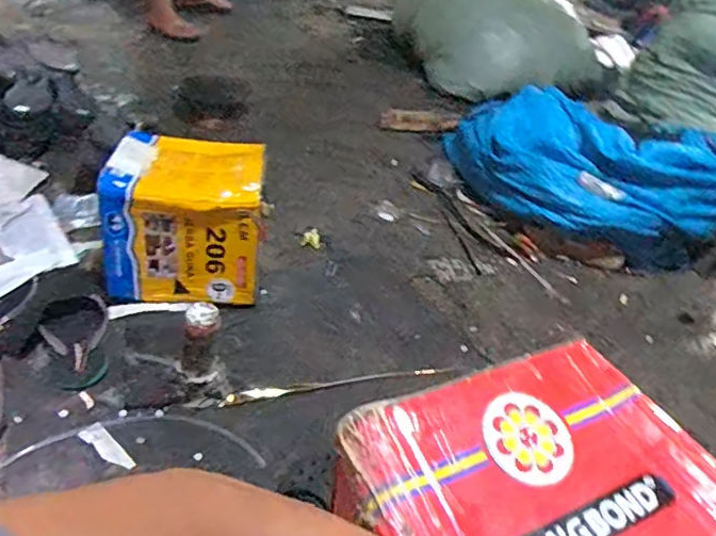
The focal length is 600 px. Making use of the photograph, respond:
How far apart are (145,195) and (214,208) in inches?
4.32

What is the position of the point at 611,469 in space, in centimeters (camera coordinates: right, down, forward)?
(17.4, 13.9, 41.0)

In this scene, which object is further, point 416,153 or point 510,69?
point 510,69

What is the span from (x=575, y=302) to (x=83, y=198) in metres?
1.088

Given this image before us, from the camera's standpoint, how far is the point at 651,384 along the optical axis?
1118mm

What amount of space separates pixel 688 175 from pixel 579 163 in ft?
0.721

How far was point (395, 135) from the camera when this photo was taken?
1.714 metres

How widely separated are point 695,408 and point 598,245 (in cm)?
42.4

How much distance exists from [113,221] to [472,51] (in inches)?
59.41

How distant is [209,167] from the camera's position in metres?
1.047

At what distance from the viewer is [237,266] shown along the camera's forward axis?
3.378 ft

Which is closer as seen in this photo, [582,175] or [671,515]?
[671,515]

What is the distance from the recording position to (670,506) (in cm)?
39.3

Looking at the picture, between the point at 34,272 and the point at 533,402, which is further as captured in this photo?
the point at 34,272

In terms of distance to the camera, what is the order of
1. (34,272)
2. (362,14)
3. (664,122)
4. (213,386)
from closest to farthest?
(213,386), (34,272), (664,122), (362,14)

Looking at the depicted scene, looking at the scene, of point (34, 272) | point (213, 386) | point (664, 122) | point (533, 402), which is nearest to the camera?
point (533, 402)

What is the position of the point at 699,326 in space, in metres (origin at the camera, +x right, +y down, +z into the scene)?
(0.733, 0.126, 1.277)

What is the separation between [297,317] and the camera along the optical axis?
3.590 ft

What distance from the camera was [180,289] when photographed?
104.1 cm

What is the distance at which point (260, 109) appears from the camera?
176.1 cm

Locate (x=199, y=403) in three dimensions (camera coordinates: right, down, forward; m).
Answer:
(-0.242, 0.207, 0.912)

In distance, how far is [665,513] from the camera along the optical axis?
1.275 ft

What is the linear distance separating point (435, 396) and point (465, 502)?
0.240ft
